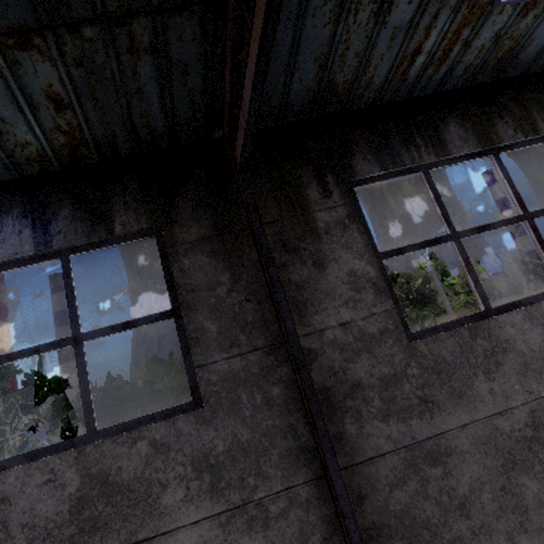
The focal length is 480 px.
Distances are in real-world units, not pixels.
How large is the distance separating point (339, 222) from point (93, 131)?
3124 millimetres

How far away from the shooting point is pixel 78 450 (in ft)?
16.3

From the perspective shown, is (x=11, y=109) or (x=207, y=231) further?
(x=207, y=231)

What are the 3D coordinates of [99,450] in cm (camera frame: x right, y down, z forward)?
(-174, 174, 500)

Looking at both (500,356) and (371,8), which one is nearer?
(371,8)

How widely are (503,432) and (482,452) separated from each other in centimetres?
33

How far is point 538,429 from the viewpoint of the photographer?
570cm

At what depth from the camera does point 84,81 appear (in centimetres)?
441

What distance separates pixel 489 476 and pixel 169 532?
333 cm

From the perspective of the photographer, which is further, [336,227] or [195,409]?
[336,227]

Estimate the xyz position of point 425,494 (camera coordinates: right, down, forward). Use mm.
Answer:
(1548, 2209, 5372)

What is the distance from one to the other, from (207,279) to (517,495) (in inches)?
156

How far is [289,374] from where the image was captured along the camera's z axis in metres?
5.44

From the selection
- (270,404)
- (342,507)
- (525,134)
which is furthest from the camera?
(525,134)

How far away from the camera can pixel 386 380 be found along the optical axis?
220 inches

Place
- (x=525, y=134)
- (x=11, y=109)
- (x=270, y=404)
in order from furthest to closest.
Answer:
(x=525, y=134) → (x=270, y=404) → (x=11, y=109)

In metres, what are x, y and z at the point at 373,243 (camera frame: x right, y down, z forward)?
(1.25, -0.39, 6.02)

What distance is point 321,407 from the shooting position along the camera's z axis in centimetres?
541

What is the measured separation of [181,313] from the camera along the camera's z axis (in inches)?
216

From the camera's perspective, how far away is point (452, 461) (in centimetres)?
549

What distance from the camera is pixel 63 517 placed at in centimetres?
483

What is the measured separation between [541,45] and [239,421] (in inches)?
248

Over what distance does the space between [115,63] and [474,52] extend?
461 centimetres
